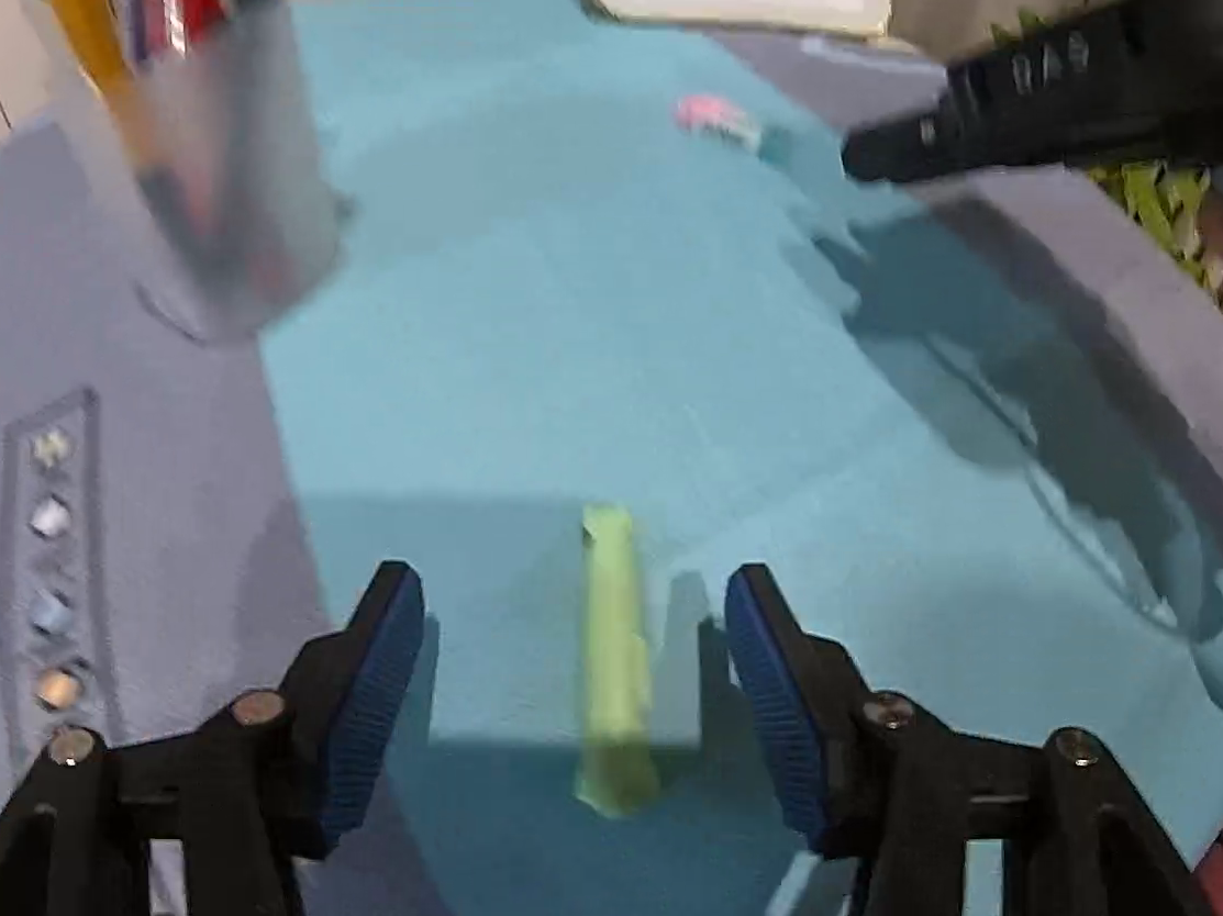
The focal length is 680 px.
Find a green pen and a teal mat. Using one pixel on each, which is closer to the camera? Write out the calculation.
Green pen: pixel (615, 658), depth ≈ 13.7 cm
Teal mat: pixel (580, 306), depth ≈ 21.0 cm
Depths: 13.7 < 21.0
Closer to the camera: green pen
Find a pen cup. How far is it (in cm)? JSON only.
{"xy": [229, 175], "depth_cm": 14.5}
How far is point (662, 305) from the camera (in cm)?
21.1
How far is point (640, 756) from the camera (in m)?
0.126
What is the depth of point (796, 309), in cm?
21.2
